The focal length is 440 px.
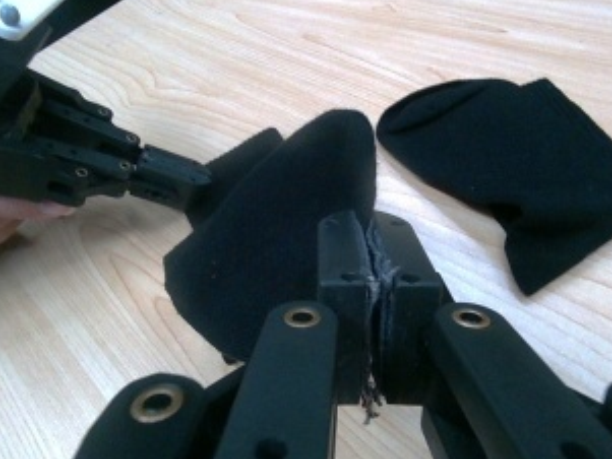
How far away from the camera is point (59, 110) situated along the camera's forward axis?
228mm

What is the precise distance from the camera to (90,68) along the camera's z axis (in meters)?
0.41

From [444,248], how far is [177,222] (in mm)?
151

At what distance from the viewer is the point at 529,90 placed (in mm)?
247

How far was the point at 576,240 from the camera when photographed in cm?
18.6

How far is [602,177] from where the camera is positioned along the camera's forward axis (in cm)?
20.3

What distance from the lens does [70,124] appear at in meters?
0.23

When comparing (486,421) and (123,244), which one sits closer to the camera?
(486,421)

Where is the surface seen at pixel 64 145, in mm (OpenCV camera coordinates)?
(-117, -41, 216)

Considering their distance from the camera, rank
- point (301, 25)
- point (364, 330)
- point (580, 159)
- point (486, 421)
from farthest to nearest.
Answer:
point (301, 25), point (580, 159), point (364, 330), point (486, 421)

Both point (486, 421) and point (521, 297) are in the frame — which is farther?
point (521, 297)

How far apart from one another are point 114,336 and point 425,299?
19.2cm

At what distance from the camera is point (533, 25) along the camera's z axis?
0.30m

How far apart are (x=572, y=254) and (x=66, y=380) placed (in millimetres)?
239

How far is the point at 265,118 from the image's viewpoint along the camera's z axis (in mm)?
305

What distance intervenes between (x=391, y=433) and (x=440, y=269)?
0.252 ft

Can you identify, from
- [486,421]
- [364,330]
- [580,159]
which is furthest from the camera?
[580,159]

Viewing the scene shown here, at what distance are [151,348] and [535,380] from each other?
192 millimetres

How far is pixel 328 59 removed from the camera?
33.1cm

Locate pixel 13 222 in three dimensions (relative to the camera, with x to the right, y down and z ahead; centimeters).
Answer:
(-16.4, -0.4, 25.1)

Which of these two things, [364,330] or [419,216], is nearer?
[364,330]

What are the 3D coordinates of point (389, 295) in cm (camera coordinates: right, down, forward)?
(1.5, 1.2, 7.9)

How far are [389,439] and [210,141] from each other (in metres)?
0.22
